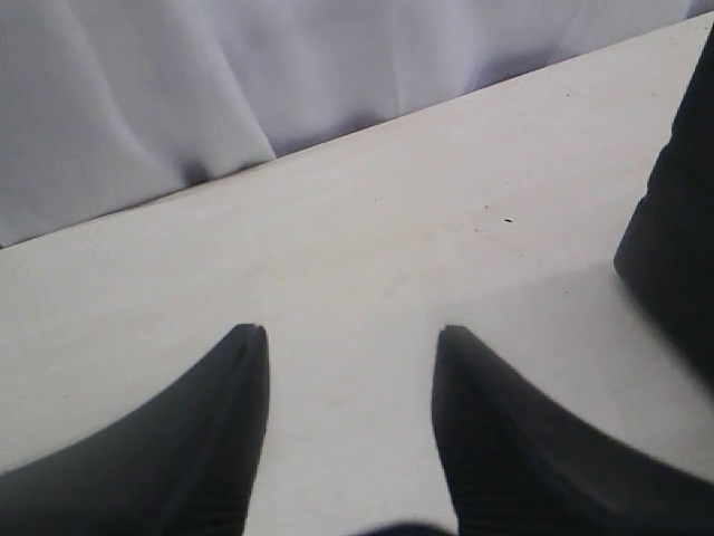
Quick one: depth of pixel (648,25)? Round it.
52 cm

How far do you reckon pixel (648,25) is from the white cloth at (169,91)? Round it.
44 cm

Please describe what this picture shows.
The picture shows a largely empty, pale flat surface with a few small dark specks, bordered by folded greyish-white fabric at the top, with a dark object at the right edge and two dark gripper fingers in the foreground.

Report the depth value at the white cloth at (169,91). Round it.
43 cm

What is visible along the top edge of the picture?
It is a pale, greyish-white fabric hanging in folds, resembling a curtain.

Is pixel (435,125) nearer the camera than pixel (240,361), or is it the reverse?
Pixel (240,361)

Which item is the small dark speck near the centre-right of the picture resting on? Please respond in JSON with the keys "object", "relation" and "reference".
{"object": "small dark speck", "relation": "on", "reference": "pale flat surface"}

